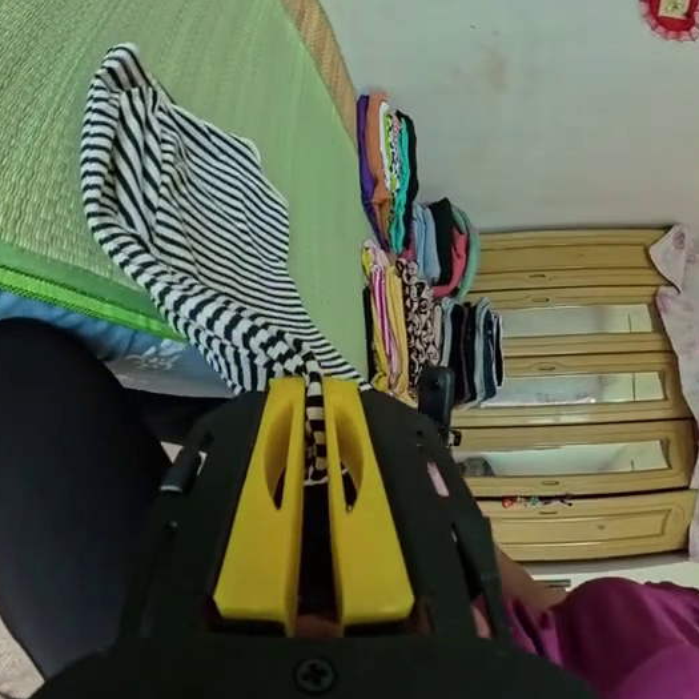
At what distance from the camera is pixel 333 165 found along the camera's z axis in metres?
1.172

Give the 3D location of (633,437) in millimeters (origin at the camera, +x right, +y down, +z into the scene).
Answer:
(2144, 588, 2299)

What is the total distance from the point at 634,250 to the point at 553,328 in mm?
988

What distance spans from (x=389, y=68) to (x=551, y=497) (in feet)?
9.200

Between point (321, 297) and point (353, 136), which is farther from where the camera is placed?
point (353, 136)

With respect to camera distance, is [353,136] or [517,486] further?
[517,486]

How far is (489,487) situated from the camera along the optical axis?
8.321 ft

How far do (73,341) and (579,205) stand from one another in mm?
3139

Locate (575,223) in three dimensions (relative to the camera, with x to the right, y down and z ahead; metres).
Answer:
(1.847, -1.059, 2.680)

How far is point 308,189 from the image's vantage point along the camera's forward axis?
929 mm

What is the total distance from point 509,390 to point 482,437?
1.332 feet

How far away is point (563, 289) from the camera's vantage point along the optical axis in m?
2.630

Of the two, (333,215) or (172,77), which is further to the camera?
(333,215)

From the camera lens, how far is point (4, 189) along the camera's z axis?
0.679ft

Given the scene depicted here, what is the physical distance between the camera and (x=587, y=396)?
249.0 cm

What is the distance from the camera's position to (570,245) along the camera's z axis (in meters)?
2.662

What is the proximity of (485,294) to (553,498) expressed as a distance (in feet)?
5.245

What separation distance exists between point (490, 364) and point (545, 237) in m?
1.376

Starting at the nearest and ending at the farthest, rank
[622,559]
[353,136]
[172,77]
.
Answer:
[172,77] → [353,136] → [622,559]

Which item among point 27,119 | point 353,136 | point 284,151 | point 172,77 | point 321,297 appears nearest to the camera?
point 27,119

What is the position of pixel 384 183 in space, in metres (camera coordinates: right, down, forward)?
(0.152, -0.695, 1.489)

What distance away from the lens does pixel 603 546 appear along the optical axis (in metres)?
2.161

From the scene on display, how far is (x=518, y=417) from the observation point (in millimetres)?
2625
